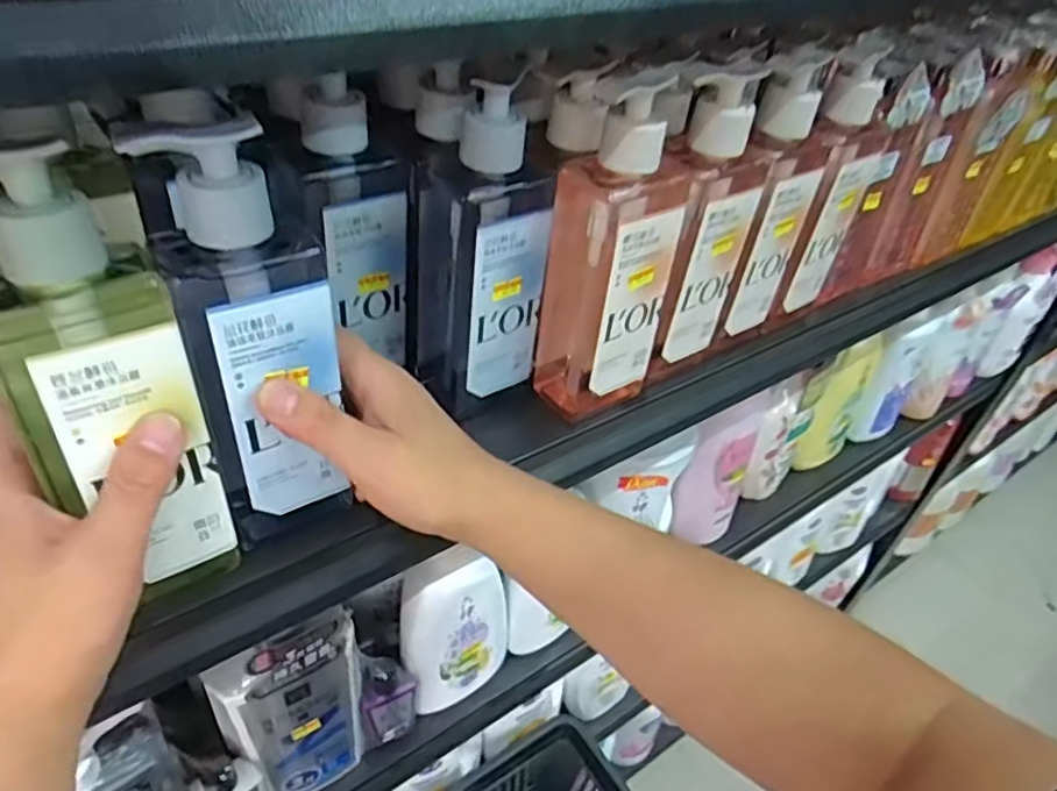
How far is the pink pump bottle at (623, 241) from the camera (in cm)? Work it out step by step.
Endpoints: (650, 68), (570, 418)
True span ≈ 22.7 cm
Span in pixels = sqrt((650 - 570)^2 + (418 - 68)^2) = 359 px
Focal length ≈ 720 px
Depth = focal length * true span / span in pixels = 720 * 22.7 / 359 = 45.5 cm
